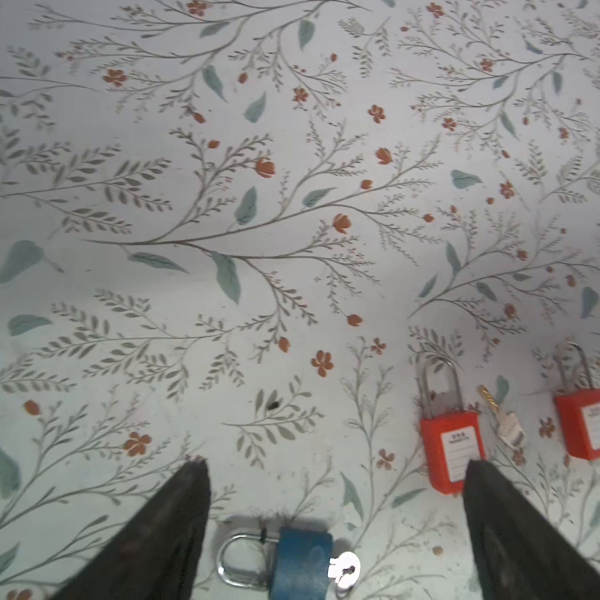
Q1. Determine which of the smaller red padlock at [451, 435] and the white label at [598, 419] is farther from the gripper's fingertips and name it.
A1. the white label

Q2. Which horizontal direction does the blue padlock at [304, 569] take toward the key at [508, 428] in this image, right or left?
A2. right

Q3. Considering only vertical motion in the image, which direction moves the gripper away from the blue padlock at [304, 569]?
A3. up

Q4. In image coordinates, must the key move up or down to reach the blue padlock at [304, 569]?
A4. down

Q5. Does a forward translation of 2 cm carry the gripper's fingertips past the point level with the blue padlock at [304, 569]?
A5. no

